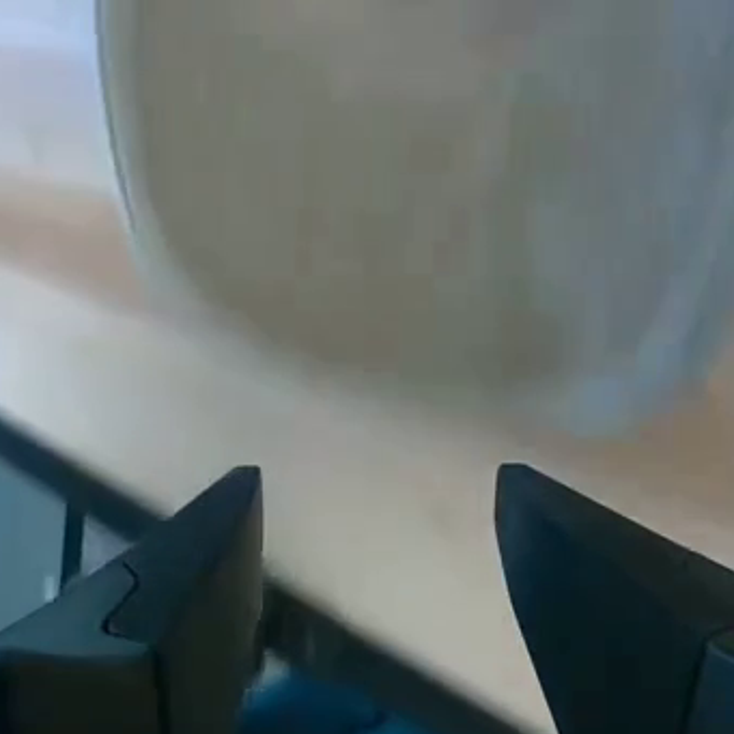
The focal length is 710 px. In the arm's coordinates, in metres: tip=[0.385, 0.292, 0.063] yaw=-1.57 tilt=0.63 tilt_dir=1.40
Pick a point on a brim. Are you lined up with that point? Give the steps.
Brim: at (459, 194)
Where the gripper would land if lowered vertically: (544, 410)
Error right in the image ≈ -0.024 m
Error up in the image ≈ 0.048 m
Image right, in the arm's axes = (cos(yaw), sin(yaw)) = (cos(-1.57), sin(-1.57)) = (0.001, -1.000)
Image up, in the arm's axes = (-sin(yaw), cos(yaw)) = (1.000, 0.001)
Move = error right × image right + error up × image up = -0.024 × (0.001, -1.000) + 0.048 × (1.000, 0.001) = (0.048, 0.024) m
Goal = tip + move = (0.385, 0.292) + (0.048, 0.024) = (0.433, 0.316) m
Distance to move = √(0.048² + 0.024²) = 0.054 m
Lined up (within 0.02 m)? 0.054 ≥ 0.02, so no
